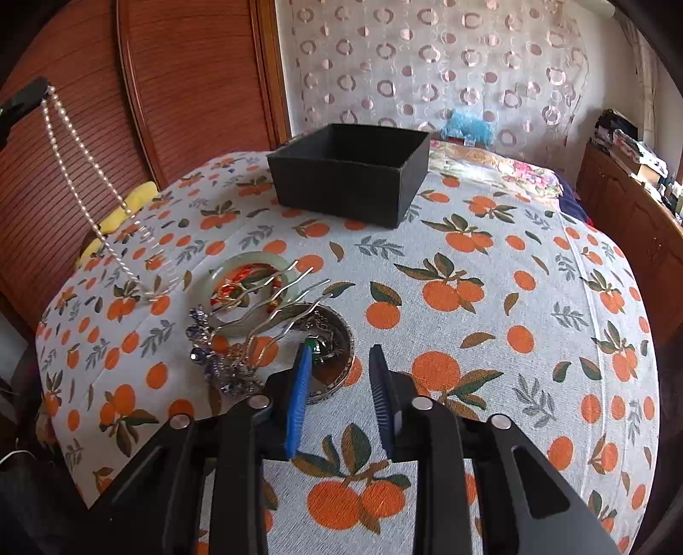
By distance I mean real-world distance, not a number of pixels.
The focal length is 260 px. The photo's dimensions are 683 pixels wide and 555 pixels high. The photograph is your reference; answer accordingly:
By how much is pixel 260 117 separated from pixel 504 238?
1.329 metres

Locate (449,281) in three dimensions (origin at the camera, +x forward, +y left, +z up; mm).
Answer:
(176, -77, 5)

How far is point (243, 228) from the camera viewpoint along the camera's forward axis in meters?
0.240

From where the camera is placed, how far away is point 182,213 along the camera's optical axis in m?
0.284

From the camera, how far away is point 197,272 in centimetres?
20.5

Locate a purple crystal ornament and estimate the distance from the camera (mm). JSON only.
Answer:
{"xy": [214, 354], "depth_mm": 133}

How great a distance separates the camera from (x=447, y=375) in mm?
132

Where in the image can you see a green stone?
(315, 344)

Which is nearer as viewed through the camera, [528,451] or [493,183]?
[528,451]

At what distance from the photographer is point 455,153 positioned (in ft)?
3.521

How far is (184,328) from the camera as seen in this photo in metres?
0.166

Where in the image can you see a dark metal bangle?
[337, 337]

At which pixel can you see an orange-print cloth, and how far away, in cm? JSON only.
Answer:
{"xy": [490, 320], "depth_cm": 15.1}

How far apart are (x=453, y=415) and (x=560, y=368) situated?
0.119m

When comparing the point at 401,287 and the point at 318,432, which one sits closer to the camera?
the point at 318,432

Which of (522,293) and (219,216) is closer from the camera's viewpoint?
(522,293)

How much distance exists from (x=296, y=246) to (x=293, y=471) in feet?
0.542

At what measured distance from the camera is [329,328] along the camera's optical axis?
0.497ft

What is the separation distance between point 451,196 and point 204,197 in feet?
1.010

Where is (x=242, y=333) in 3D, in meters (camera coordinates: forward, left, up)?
(0.161, 0.063, -0.029)

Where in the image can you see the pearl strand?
(87,153)

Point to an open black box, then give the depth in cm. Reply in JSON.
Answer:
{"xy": [350, 171], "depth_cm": 19.4}

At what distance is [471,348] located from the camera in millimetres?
141
